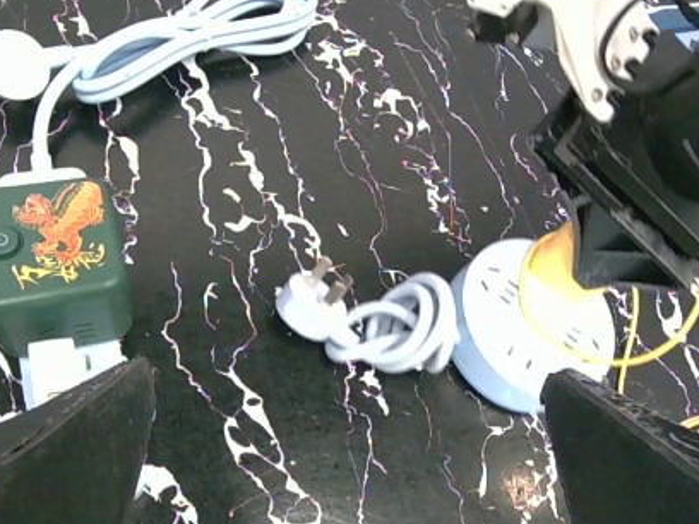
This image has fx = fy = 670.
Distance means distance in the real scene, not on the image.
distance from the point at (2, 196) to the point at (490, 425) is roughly 0.273 m
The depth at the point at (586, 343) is 0.382 m.
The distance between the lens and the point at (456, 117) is 0.479 m.
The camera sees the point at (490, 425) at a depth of 0.376 m.
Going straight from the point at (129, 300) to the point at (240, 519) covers 0.120 m.
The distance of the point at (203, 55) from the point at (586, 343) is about 0.304 m.
